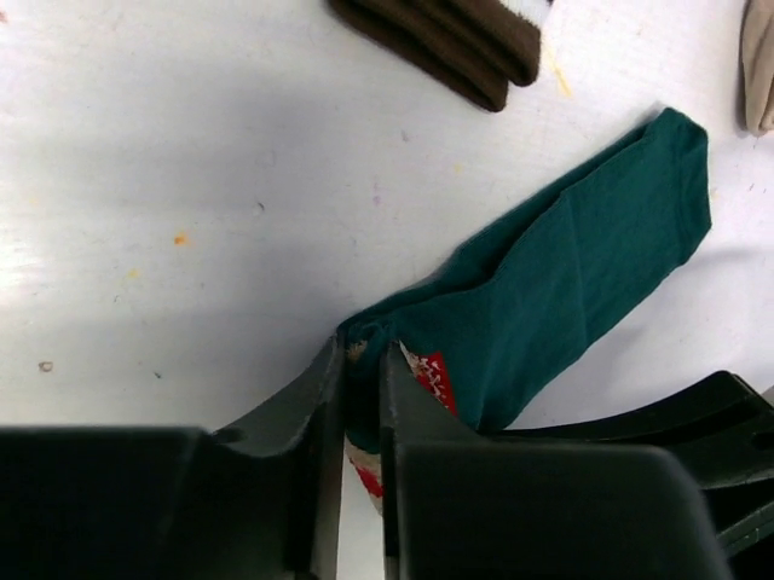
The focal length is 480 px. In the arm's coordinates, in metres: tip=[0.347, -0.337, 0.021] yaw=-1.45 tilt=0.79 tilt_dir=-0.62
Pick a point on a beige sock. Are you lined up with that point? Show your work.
Beige sock: pixel (754, 71)
Going straight down, the gripper lands at: (366, 349)
Gap right in the picture ≈ 0.214 m
Gap up in the picture ≈ 0.094 m
Picture right, in the arm's axes = (cos(yaw), sin(yaw)) = (cos(-1.45), sin(-1.45)) = (0.121, -0.993)
Picture up, in the arm's axes = (-sin(yaw), cos(yaw)) = (0.993, 0.121)
Move = gap right * picture right + gap up * picture up = 0.214 * (0.121, -0.993) + 0.094 * (0.993, 0.121) = (0.119, -0.201) m
New position = tip + move = (0.347, -0.337) + (0.119, -0.201) = (0.466, -0.538) m
Length of the move = sqrt(0.119^2 + (-0.201)^2) = 0.234 m
Lined up (within 0.02 m)? 0.234 >= 0.02, so no
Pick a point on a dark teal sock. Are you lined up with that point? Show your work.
Dark teal sock: pixel (536, 286)
Going straight down, the gripper lands at: (366, 349)
Gap right in the picture ≈ 0.077 m
Gap up in the picture ≈ 0.008 m
Picture right, in the arm's axes = (cos(yaw), sin(yaw)) = (cos(-1.45), sin(-1.45)) = (0.121, -0.993)
Picture up, in the arm's axes = (-sin(yaw), cos(yaw)) = (0.993, 0.121)
Move = gap right * picture right + gap up * picture up = 0.077 * (0.121, -0.993) + 0.008 * (0.993, 0.121) = (0.017, -0.075) m
New position = tip + move = (0.347, -0.337) + (0.017, -0.075) = (0.364, -0.412) m
Length of the move = sqrt(0.017^2 + (-0.075)^2) = 0.077 m
Lined up (within 0.02 m)? 0.077 >= 0.02, so no
